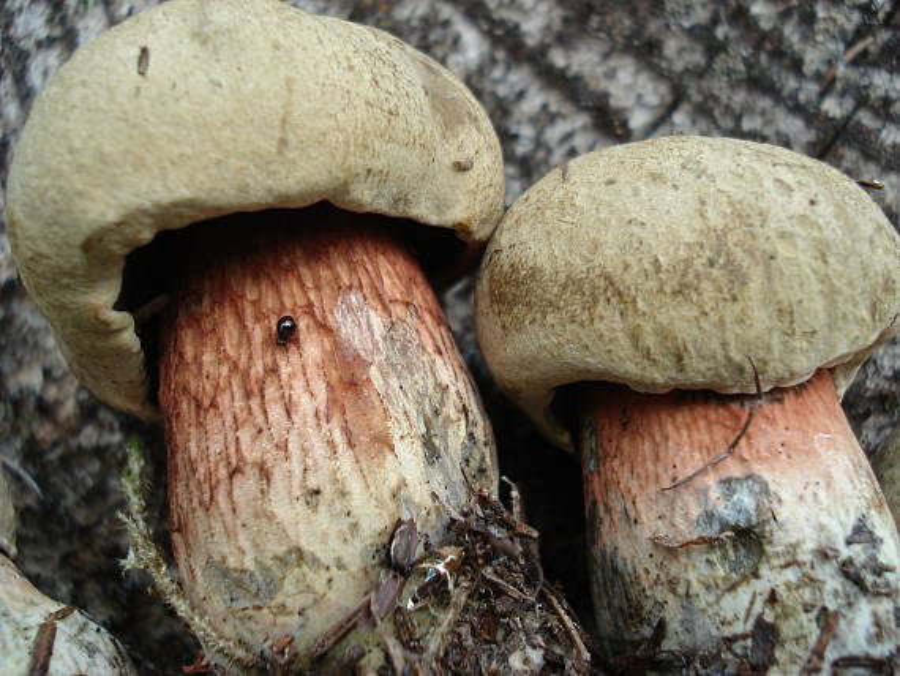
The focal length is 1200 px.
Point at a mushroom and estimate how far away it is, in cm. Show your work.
Pixel: (708, 392)
Edge pixels: (637, 146), (788, 672)
Apparent size = √((788 − 637)² + (672 − 146)²) = 547 px
True size ≈ 10.0 cm
Distance = focal length × true size / apparent size = 1200 × 10.0 / 547 = 21.9 cm
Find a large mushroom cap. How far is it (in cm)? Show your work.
Pixel: (684, 275)
Edge pixels: (479, 297), (899, 250)
Apparent size = √((899 − 479)² + (297 − 250)²) = 423 px
True size ≈ 7.6 cm
Distance = focal length × true size / apparent size = 1200 × 7.6 / 423 = 21.6 cm
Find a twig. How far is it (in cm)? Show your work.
Pixel: (733, 441)
Edge pixels: (670, 490), (761, 387)
Apparent size = √((761 − 670)² + (490 − 387)²) = 137 px
True size ≈ 2.5 cm
Distance = focal length × true size / apparent size = 1200 × 2.5 / 137 = 21.9 cm
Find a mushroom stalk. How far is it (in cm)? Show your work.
Pixel: (308, 420)
Edge pixels: (292, 648), (327, 206)
Apparent size = √((327 − 292)² + (648 − 206)²) = 443 px
True size ≈ 8.2 cm
Distance = focal length × true size / apparent size = 1200 × 8.2 / 443 = 22.2 cm
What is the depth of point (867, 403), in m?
0.293
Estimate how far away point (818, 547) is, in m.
0.216
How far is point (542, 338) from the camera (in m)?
0.226
